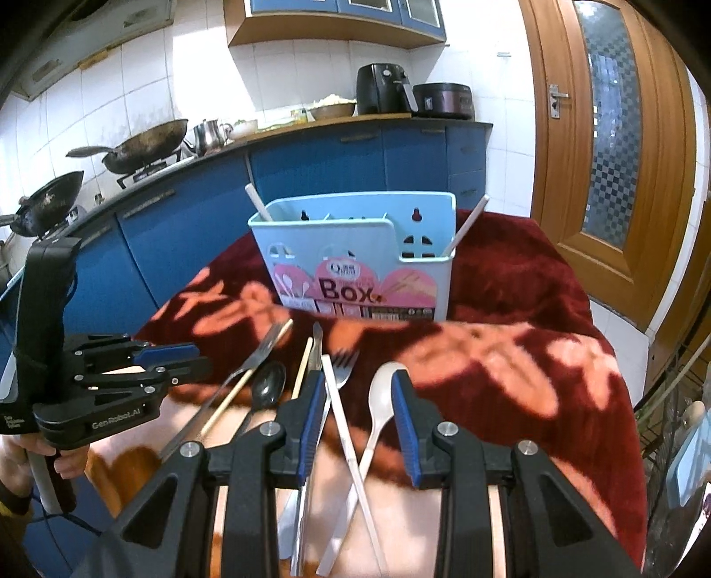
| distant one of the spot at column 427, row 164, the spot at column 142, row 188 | the spot at column 427, row 164 |
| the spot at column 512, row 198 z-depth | 122.8 cm |
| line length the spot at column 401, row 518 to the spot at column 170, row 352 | 20.0 cm |
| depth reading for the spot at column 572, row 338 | 19.8 cm |
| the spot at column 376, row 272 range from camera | 23.2 cm |
